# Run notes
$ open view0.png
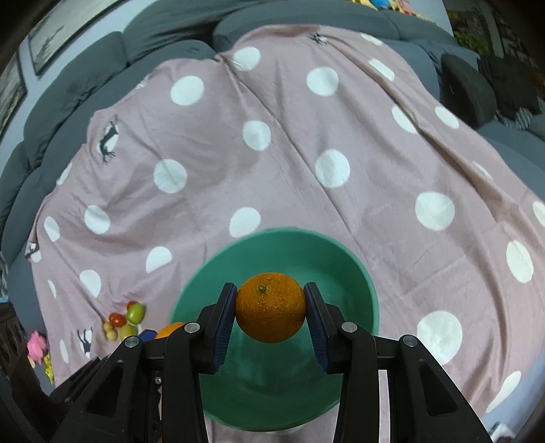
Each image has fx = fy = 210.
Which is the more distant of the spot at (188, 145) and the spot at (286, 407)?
I'd go with the spot at (188, 145).

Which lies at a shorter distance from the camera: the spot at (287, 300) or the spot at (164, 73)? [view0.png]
The spot at (287, 300) is the nearer one.

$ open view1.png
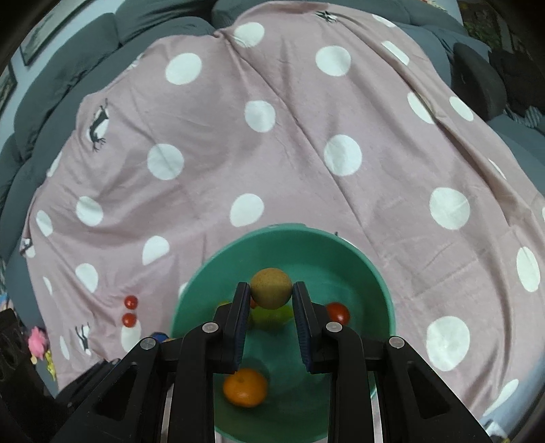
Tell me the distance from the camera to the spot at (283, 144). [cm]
That's 36.7 cm.

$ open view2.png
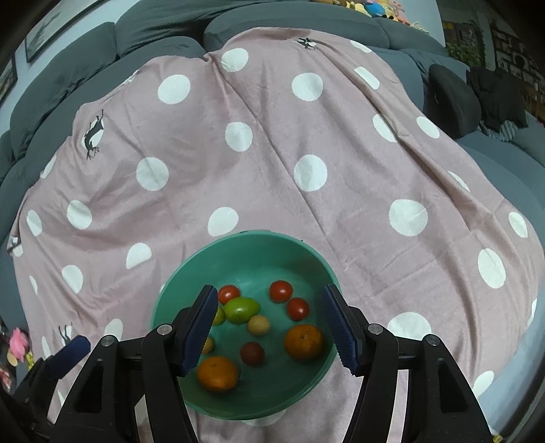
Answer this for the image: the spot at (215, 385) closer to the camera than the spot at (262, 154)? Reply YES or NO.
YES.

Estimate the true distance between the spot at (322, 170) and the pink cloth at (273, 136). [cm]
Best guess: 12.1 cm.

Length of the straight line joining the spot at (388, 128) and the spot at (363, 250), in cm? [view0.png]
Just about 22.1 cm.

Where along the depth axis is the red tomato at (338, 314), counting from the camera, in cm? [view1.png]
The depth is 19.2 cm.

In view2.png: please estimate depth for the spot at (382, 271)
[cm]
It's 26.3 cm away.

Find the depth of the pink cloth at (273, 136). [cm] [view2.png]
The pink cloth at (273, 136) sits about 38.7 cm away.

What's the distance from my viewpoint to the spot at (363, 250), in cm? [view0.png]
28.8 cm.

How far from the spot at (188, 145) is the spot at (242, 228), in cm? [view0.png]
About 19.4 cm, straight-line.

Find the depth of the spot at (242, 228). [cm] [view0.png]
That's 39.9 cm.

